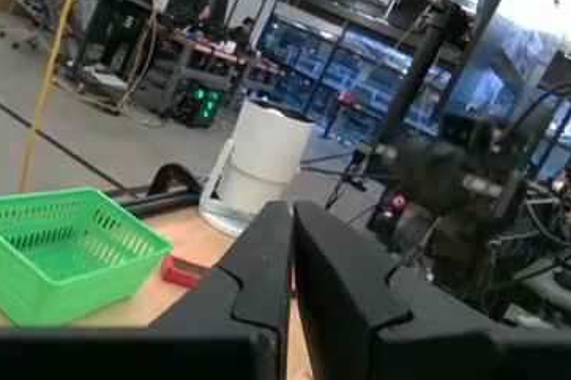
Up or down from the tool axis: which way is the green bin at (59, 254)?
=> down
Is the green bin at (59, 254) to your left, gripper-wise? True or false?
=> true
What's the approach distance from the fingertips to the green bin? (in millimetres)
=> 305
